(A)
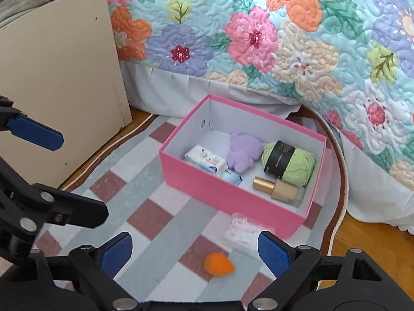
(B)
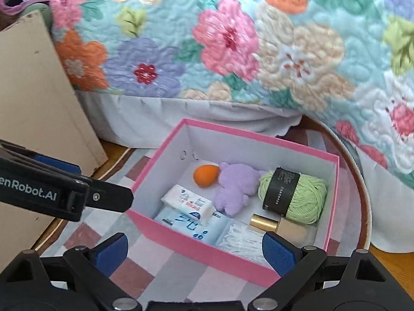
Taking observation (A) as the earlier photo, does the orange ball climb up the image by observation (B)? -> yes
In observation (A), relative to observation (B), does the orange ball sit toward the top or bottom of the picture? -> bottom
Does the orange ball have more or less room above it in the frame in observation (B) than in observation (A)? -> less
